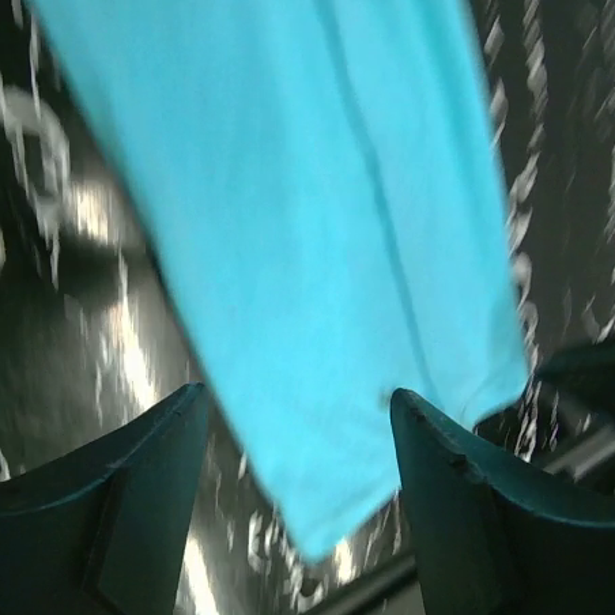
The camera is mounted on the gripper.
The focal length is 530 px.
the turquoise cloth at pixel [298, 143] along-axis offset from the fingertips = 14.5 centimetres
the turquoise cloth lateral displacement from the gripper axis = 0.2 centimetres to the left
